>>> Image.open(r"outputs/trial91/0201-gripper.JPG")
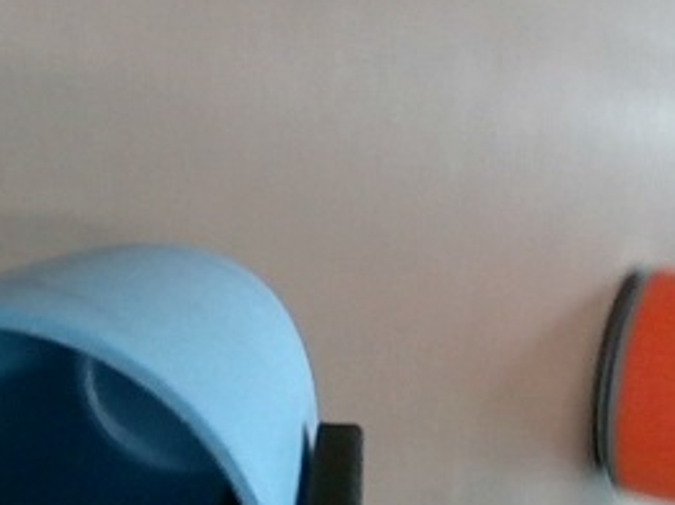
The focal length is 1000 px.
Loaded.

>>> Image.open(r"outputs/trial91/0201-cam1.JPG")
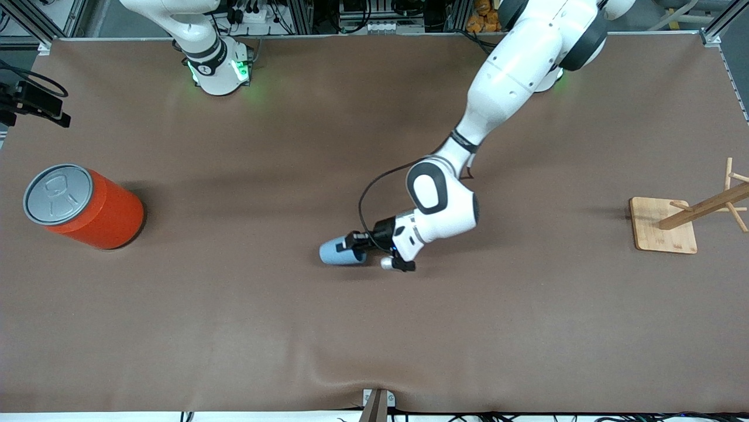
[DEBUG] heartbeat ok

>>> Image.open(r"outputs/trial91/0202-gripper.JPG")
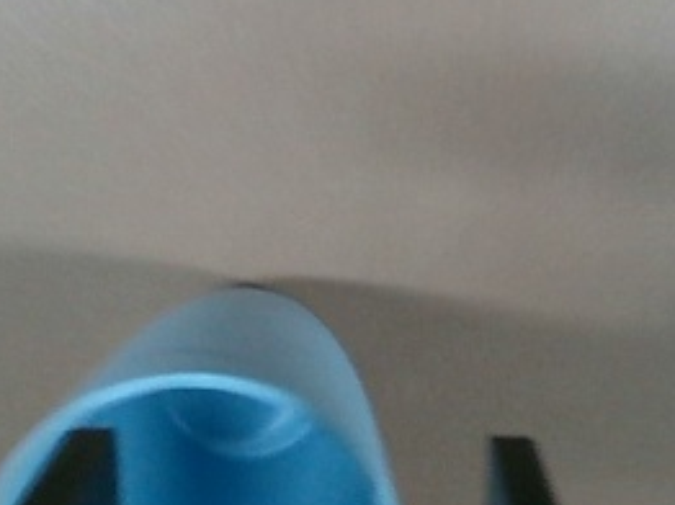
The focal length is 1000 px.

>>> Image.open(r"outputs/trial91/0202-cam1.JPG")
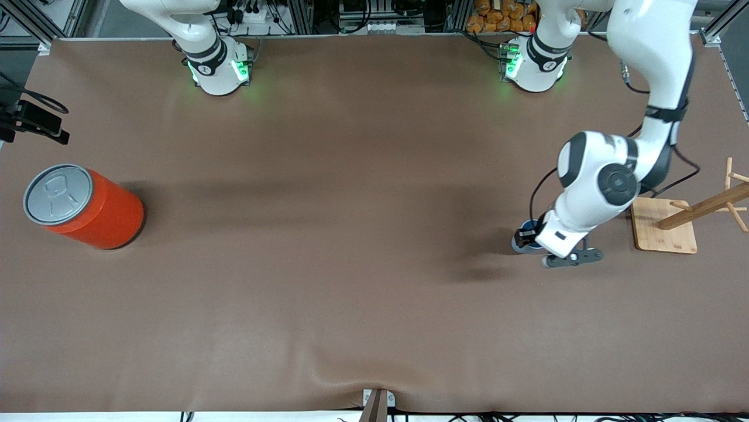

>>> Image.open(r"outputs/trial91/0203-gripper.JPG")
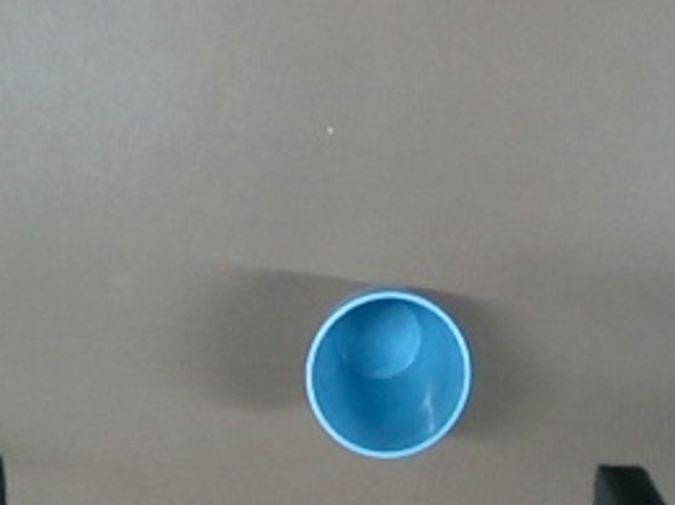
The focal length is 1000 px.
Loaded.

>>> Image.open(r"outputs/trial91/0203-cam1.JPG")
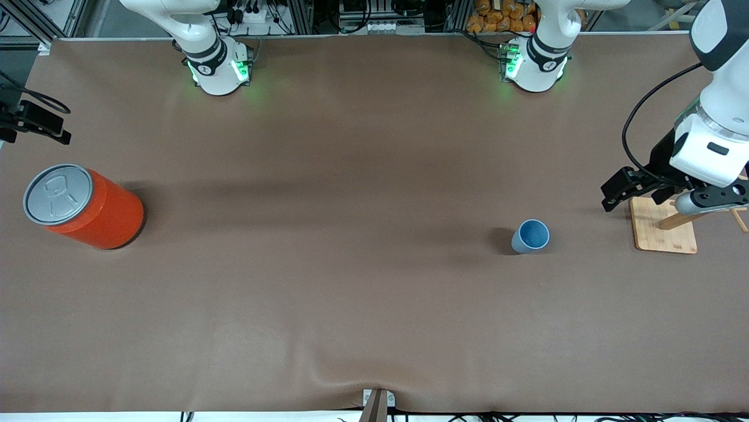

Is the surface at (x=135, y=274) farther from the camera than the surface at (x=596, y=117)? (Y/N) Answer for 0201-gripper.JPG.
N
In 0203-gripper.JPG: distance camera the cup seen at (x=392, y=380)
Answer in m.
Depth: 0.579 m.
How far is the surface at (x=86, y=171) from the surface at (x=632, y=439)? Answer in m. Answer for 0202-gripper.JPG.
Estimated: 0.175 m.
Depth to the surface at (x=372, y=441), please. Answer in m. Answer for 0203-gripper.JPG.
Around 0.501 m.
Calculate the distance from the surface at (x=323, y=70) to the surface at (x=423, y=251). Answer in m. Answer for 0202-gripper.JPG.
They're about 0.058 m apart.
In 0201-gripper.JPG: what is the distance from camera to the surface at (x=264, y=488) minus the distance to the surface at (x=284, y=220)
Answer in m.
Just about -0.216 m.
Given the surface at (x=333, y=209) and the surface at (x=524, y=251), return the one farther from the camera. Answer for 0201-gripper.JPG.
I'd go with the surface at (x=524, y=251).
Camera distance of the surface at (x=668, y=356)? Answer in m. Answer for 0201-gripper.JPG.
Roughly 0.714 m from the viewpoint.
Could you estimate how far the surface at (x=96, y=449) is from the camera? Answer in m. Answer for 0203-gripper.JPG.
Maybe 0.595 m.
